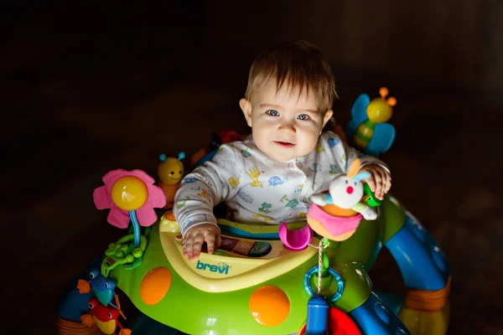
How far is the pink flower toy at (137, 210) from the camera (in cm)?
100.8
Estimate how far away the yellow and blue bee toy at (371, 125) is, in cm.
132.3
